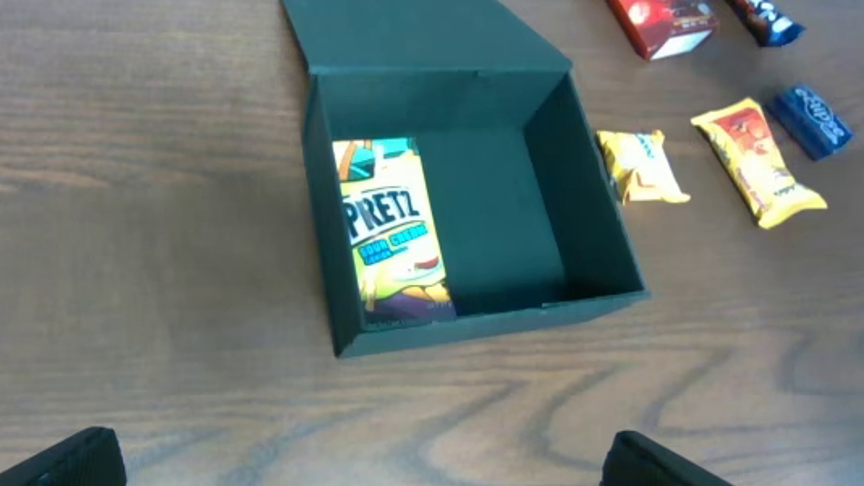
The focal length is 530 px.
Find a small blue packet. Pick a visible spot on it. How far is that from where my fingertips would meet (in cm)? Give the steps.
Where the fingertips would meet: at (353, 459), depth ≈ 9.5 cm
Small blue packet: at (801, 110), depth ≈ 51.4 cm
Ahead = object depth − fingertip depth = 51.4 − 9.5 = 41.9 cm
Right of the fingertips ≈ 43.9 cm
Down from the fingertips ≈ -19.4 cm
Total distance = √(ahead² + right² + down²) = √(41.9² + 43.9² + (-19.4)²) = 63.7 cm
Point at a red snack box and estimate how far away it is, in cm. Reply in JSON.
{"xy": [662, 10], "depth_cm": 49.6}
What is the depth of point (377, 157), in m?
0.394
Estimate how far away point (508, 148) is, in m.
0.454
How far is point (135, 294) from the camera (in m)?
0.359
